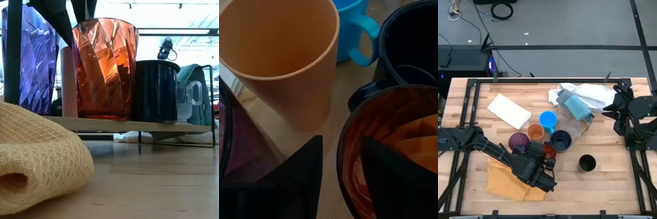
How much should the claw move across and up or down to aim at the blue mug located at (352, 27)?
You point straight at the blue mug located at (352, 27) after moving 0.6 inches right and 2.6 inches up.
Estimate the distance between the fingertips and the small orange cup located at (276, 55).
The small orange cup located at (276, 55) is located 4.2 inches from the end effector's fingertips.
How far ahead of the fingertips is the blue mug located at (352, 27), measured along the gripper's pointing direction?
In the gripper's forward direction, the gap from the tips to the blue mug located at (352, 27) measures 4.4 inches.
